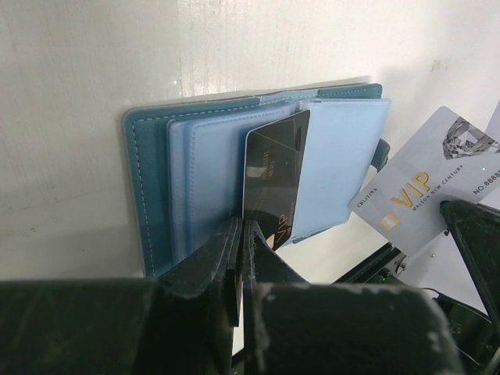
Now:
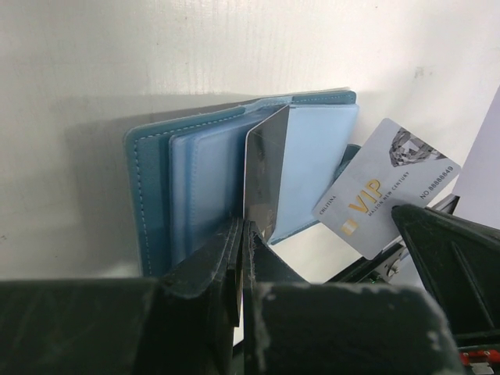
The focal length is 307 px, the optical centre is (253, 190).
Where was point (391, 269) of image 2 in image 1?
[400, 266]
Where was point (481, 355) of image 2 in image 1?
out of view
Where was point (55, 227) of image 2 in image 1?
[84, 219]
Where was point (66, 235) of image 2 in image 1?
[94, 228]
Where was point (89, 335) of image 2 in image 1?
on the gripper
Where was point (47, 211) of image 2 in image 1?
[76, 202]
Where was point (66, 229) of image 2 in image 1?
[94, 221]
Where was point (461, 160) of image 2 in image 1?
hidden
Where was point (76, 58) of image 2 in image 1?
[112, 40]
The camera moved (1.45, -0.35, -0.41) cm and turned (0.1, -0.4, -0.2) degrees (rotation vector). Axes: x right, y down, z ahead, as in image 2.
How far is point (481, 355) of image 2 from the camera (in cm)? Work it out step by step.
Same point in image 1: out of view, so can't triangulate
Estimated depth ≈ 16.4 cm
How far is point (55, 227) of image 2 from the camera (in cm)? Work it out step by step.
Same point in image 1: (84, 219)
Lens distortion: small
With the camera's turn undone = (84, 219) rotated by (-0.1, 0.4, 0.2) degrees = (87, 219)
Disparity in x = 87 − 55 = 32 px
Pixels from centre = 87 − 253 = -166 px
Depth = (focal length × move right − pixels from centre × move ahead) ÷ disparity = (307 × 1.45 − (-166) × (-0.41)) ÷ 32 = (445.15 − 68.06) ÷ 32 = 377.09 ÷ 32 = 11.8 cm
